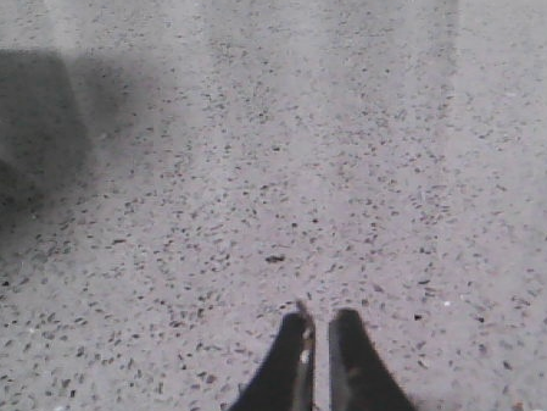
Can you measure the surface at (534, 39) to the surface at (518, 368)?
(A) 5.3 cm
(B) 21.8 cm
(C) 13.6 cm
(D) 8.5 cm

B

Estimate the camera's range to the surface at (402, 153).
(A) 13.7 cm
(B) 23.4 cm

B

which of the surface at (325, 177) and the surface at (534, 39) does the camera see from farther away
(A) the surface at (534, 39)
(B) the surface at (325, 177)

A

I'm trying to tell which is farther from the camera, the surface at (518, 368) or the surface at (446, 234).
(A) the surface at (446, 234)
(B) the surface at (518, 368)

A

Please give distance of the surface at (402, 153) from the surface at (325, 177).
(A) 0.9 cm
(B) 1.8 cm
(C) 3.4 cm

C

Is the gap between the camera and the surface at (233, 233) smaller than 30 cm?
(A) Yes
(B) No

A

